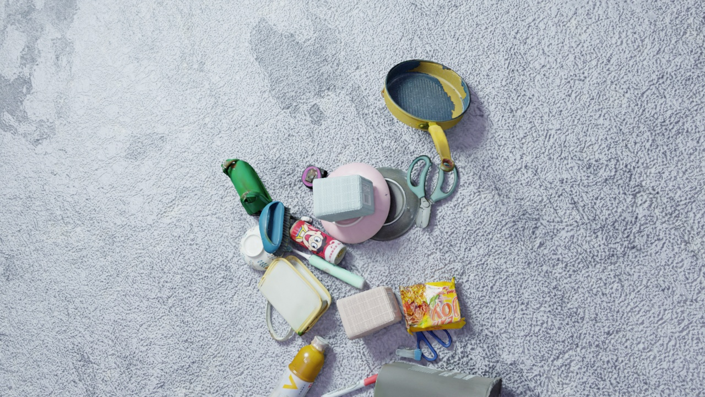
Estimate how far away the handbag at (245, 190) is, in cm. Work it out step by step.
Opposite edges: (226, 159), (259, 214)
True size parallel to the image plane ≈ 15.7 cm
Size in the image = √((259 − 226)² + (214 − 159)²) = 64 px
Focal length ≈ 510 px
Depth = focal length × true size ÷ size in the image = 510 × 15.7 ÷ 64 = 125.1 cm
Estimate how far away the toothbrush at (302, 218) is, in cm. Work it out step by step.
Opposite edges: (249, 214), (313, 222)
True size parallel to the image plane ≈ 16.0 cm
Size in the image = √((313 − 249)² + (222 − 214)²) = 64 px
Depth = focal length × true size ÷ size in the image = 510 × 16.0 ÷ 64 = 127.5 cm
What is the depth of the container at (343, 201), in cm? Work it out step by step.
Opposite edges: (313, 198), (374, 198)
True size parallel to the image plane ≈ 13.3 cm
Size in the image = 374 − 313 = 61 px
Depth = focal length × true size ÷ size in the image = 510 × 13.3 ÷ 61 = 111.2 cm
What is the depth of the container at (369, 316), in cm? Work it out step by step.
Opposite edges: (341, 321), (398, 302)
True size parallel to the image plane ≈ 13.0 cm
Size in the image = √((398 − 341)² + (321 − 302)²) = 60 px
Depth = focal length × true size ÷ size in the image = 510 × 13.0 ÷ 60 = 110.5 cm
